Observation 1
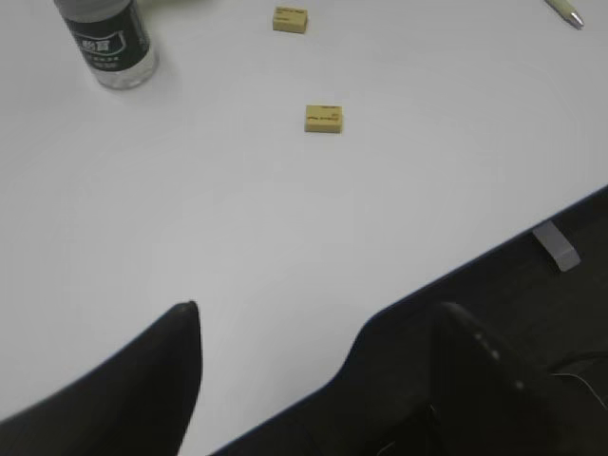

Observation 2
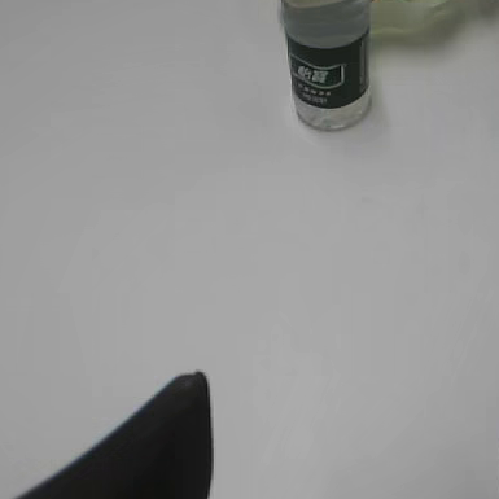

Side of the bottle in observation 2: right.
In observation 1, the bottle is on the left.
